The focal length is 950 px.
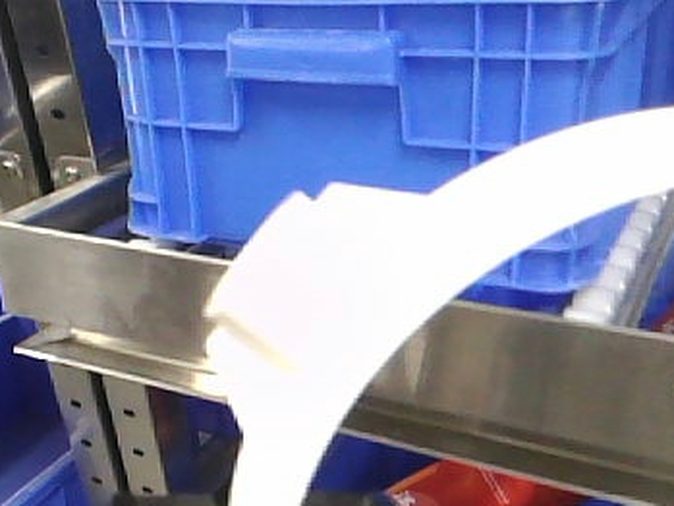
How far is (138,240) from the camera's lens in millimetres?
690

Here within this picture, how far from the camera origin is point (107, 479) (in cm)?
84.6

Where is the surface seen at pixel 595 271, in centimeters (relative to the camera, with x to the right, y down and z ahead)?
(14.9, 1.1, 57.5)

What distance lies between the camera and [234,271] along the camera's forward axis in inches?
4.33

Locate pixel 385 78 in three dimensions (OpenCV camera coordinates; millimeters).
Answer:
(26, -96, 540)

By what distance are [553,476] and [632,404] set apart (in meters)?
0.06

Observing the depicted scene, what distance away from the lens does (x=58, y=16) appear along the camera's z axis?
0.70 m

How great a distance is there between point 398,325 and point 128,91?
0.56 m

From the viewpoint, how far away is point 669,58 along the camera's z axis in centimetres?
73.0

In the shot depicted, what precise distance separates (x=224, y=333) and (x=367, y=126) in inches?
18.56

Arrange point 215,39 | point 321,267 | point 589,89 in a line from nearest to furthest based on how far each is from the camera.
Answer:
1. point 321,267
2. point 589,89
3. point 215,39

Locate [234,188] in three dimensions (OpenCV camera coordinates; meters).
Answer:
(-0.067, -0.042, 0.625)

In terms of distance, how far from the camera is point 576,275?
555mm

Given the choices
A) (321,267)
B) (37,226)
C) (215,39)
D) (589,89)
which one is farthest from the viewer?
(37,226)

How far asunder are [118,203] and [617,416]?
0.41m

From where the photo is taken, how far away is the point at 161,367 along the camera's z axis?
2.018 ft

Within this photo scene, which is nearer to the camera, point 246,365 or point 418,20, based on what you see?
point 246,365

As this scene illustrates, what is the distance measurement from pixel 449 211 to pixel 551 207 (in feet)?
0.03

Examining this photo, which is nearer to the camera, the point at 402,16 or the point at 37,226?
the point at 402,16

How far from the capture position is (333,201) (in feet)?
0.37

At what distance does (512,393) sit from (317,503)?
434 millimetres

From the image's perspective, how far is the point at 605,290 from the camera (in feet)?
1.90
